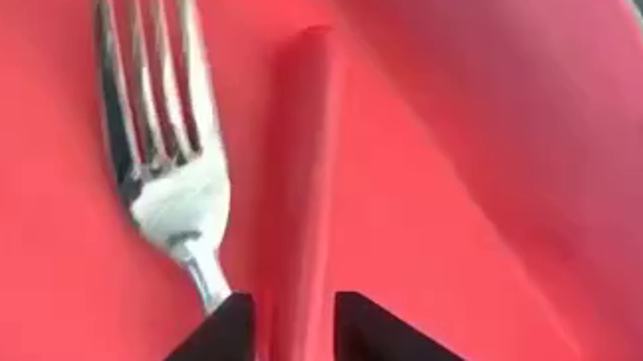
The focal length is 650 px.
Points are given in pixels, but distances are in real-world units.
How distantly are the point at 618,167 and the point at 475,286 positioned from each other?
5.8 cm

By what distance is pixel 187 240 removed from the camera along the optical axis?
0.145 metres

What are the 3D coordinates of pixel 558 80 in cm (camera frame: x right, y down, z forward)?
(4.7, -2.0, 13.8)

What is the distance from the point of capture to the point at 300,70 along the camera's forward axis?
6.13 inches

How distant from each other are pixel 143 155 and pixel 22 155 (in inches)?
1.02

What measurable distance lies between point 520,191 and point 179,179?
87mm

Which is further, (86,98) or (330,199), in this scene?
(330,199)

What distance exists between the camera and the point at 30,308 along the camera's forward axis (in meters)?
0.135

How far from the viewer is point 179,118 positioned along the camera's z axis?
143 mm

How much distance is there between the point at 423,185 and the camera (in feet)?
0.580

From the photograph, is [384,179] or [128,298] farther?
[384,179]

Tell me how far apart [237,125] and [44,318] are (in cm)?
6.3

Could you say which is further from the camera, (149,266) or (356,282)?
(356,282)

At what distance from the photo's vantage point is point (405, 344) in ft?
0.278

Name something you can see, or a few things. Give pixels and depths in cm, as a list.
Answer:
- silver-headed fork [155, 104]: 14.1 cm

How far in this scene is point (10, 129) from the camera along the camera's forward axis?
13.0cm

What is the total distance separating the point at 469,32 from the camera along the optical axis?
14.2 centimetres

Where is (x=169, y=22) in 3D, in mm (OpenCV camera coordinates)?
(-34, -35, 142)
